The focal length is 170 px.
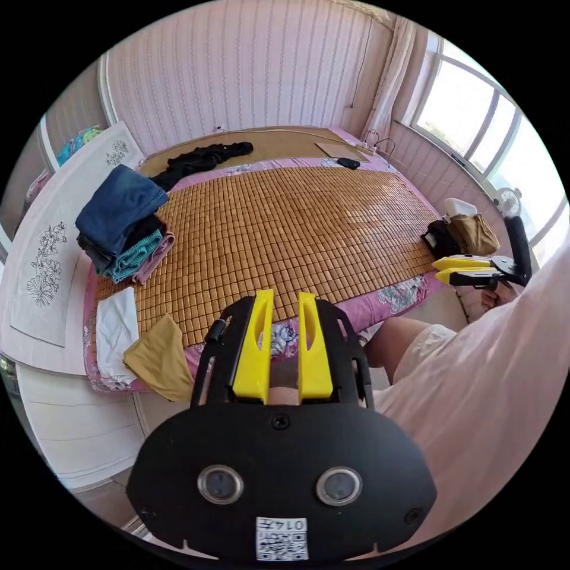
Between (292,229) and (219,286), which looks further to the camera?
(292,229)

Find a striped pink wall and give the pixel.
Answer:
(249,65)

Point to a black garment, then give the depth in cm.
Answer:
(199, 160), 79.9 cm

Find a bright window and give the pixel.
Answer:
[493,136]

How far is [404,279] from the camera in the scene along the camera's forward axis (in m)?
0.586

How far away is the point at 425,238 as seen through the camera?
0.684 metres

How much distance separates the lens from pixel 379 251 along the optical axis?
62.9 cm

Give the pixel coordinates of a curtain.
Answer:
[394,72]

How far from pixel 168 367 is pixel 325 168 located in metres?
1.261

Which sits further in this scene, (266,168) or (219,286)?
(266,168)

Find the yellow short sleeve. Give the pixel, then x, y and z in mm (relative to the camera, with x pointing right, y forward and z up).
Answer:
[155,357], at (-403, 397, -206)

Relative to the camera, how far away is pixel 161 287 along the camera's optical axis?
50.2cm

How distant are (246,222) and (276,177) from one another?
398mm

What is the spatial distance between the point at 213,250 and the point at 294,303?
1.168ft

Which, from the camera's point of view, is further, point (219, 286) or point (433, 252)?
point (433, 252)

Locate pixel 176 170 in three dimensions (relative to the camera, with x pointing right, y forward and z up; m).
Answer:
(-0.679, 0.728, 0.737)

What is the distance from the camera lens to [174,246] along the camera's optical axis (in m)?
0.574

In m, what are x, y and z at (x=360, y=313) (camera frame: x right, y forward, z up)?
(0.247, 0.522, -0.078)

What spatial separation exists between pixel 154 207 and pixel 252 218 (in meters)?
0.381

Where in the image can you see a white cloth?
(116, 332)

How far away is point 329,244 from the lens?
2.033ft

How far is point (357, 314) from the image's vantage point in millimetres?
519

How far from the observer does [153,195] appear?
38.6 centimetres
